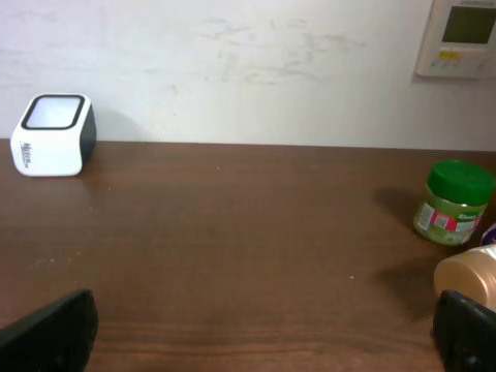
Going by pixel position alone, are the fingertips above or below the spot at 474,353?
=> above
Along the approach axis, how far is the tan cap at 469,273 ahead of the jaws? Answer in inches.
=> 4.9 in
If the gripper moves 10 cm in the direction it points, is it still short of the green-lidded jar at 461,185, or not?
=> yes
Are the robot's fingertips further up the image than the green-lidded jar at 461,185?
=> no
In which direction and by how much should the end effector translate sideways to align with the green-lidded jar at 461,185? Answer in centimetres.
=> right by 20.8 cm
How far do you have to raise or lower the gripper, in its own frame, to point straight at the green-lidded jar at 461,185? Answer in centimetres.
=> down by 7.5 cm
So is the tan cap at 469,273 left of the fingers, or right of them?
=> right
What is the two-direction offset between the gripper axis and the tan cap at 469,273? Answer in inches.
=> right by 6.0 in / down by 3.5 in
